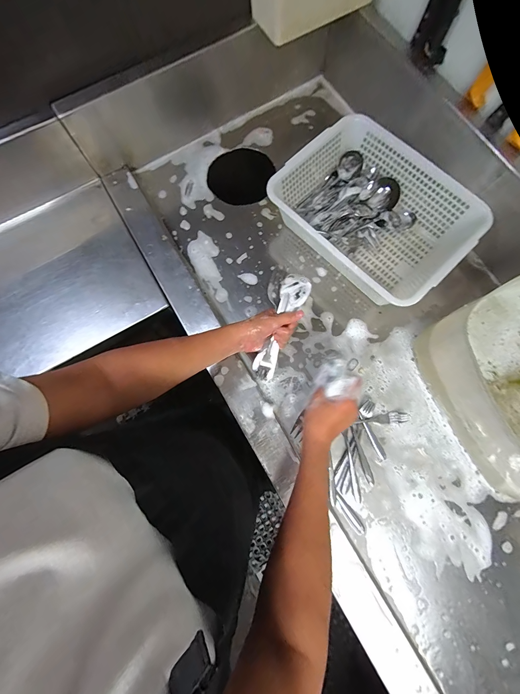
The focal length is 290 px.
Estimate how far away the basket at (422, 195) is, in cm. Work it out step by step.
Edge pixels: (305, 146), (449, 272)
Actual size ~ 43.0 cm
Size in pixels = sqrt((449 - 305)**2 + (272 - 146)**2) = 191 px
Distance = focal length * actual size / size in pixels = 290 * 43.0 / 191 = 65.3 cm
